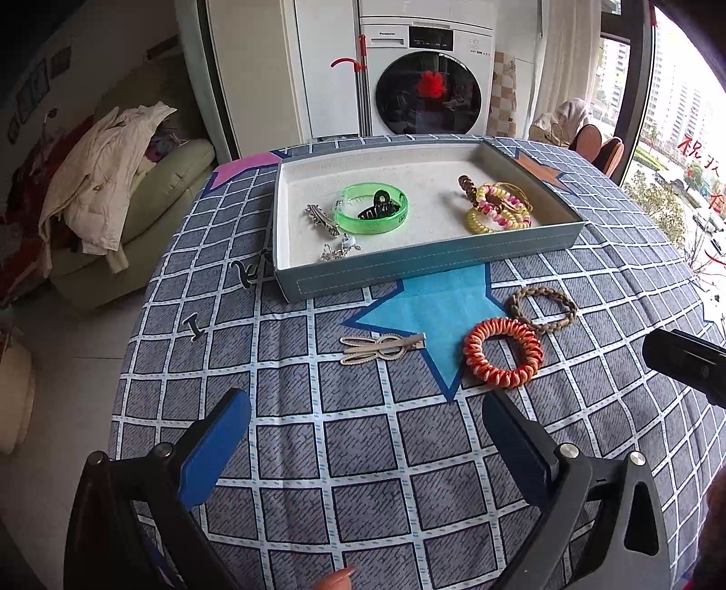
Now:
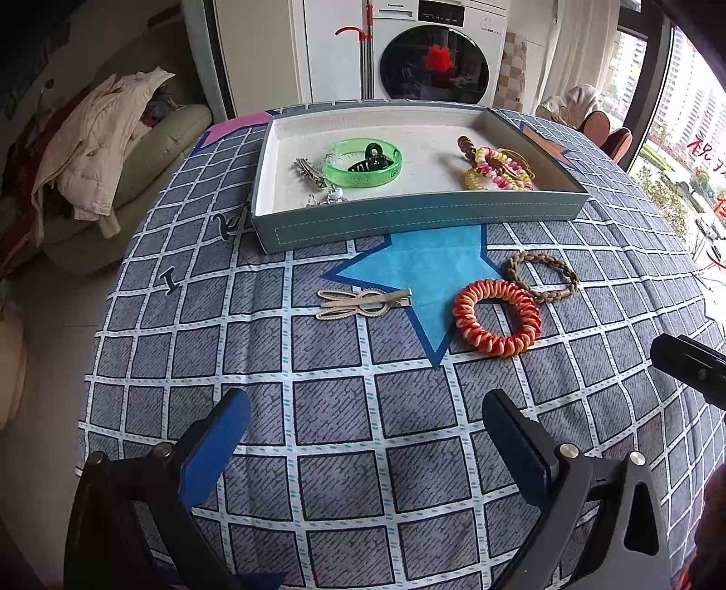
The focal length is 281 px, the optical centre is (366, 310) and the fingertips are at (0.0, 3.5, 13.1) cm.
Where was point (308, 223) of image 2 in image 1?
[327, 275]
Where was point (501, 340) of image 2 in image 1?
[507, 374]
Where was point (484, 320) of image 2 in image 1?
[491, 356]
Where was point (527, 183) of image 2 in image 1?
[525, 216]
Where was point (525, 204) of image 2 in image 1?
[524, 240]
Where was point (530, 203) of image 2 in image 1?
[529, 239]
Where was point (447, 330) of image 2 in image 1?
[458, 367]
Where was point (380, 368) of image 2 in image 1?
[401, 406]
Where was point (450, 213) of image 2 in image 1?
[456, 257]
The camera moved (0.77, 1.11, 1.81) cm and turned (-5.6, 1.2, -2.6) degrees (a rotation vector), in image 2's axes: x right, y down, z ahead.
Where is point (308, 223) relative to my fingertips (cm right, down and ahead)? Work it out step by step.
Same point in image 1: (327, 275)
Lens distortion: too large to triangulate
Depth by eye ≈ 17.1 cm
Right of the camera ≈ -3.7 cm
Down from the camera ≈ -5.6 cm
Offset = (right, down, depth) - fingertips = (-3.7, -5.6, 17.1) - (0.0, 3.5, 13.1) = (-3.7, -9.1, 4.0) cm
Would the fingertips close on that exact spot? no
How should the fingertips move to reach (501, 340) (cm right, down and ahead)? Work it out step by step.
Same point in image 1: (507, 374)
Lens distortion: too large to triangulate
Depth by eye ≈ 14.0 cm
Right of the camera ≈ 7.4 cm
Down from the camera ≈ 1.6 cm
Offset = (right, down, depth) - fingertips = (7.4, 1.6, 14.0) - (0.0, 3.5, 13.1) = (7.4, -1.9, 0.9) cm
Would the fingertips close on that exact spot? no
